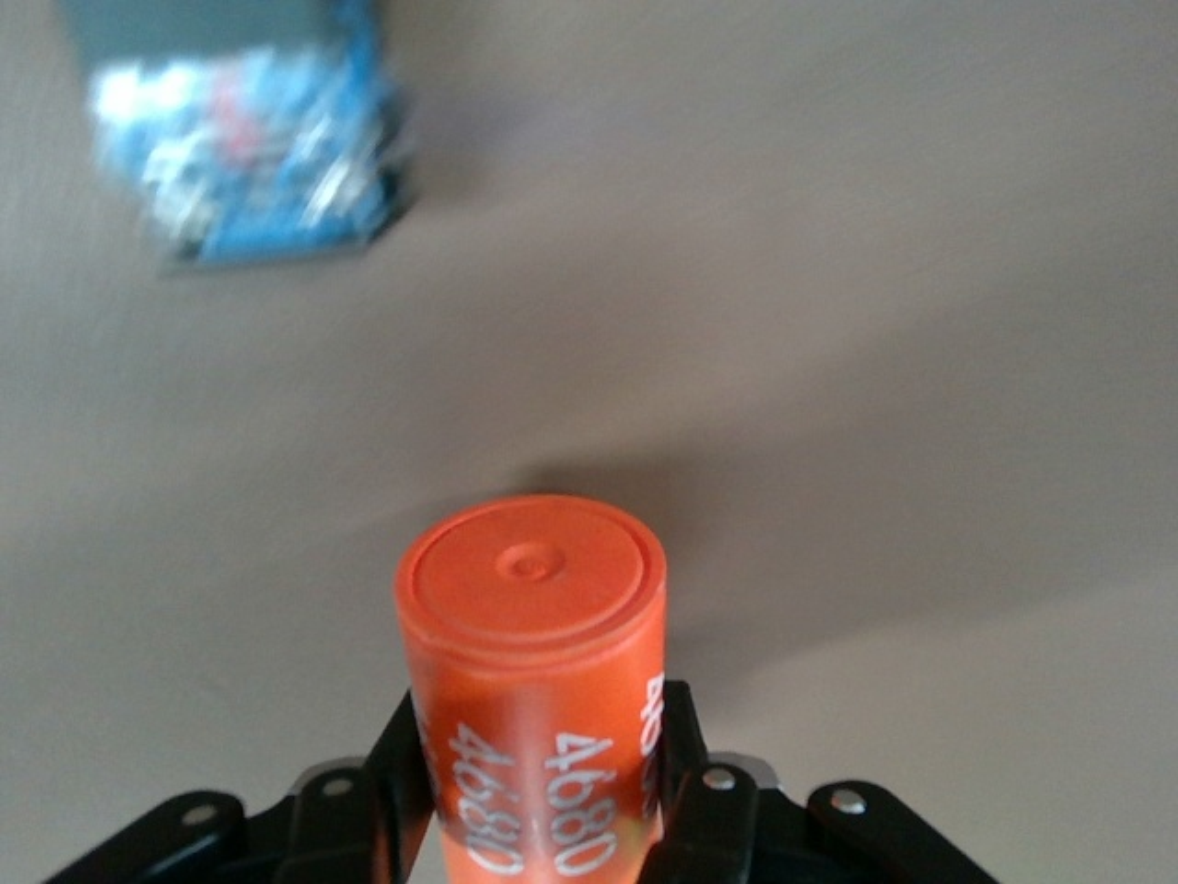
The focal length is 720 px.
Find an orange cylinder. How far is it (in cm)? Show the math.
Position in the image: (529, 597)
Endpoints: (413, 689), (661, 689)
Size in the image = 661 - 413 = 248 px
True size ≈ 4.0 cm
Depth = focal length * true size / size in the image = 720 * 4.0 / 248 = 11.6 cm
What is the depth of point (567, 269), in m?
0.132
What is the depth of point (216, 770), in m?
0.190
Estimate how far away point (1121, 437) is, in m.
0.149
